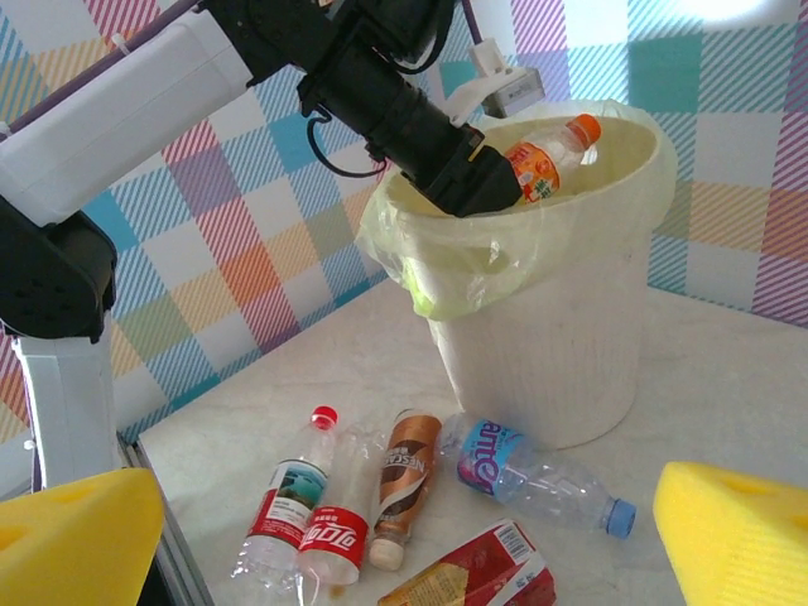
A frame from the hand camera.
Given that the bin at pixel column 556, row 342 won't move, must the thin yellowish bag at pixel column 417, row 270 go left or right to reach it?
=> right
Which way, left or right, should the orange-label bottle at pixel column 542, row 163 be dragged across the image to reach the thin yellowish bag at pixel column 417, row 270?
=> left
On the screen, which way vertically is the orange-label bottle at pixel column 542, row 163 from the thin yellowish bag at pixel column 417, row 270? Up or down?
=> up
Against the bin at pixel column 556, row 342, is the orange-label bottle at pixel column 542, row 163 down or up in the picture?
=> up
